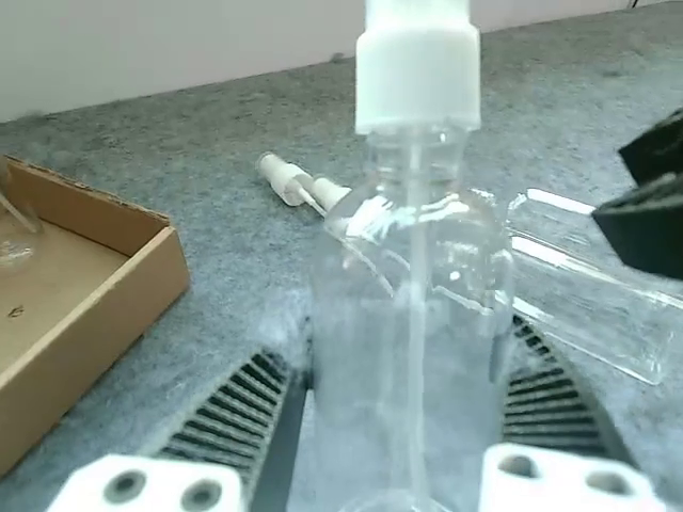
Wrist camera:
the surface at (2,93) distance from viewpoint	38 centimetres
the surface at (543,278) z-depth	26 centimetres
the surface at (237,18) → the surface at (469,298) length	39 centimetres
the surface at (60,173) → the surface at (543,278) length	32 centimetres
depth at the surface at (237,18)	41 centimetres
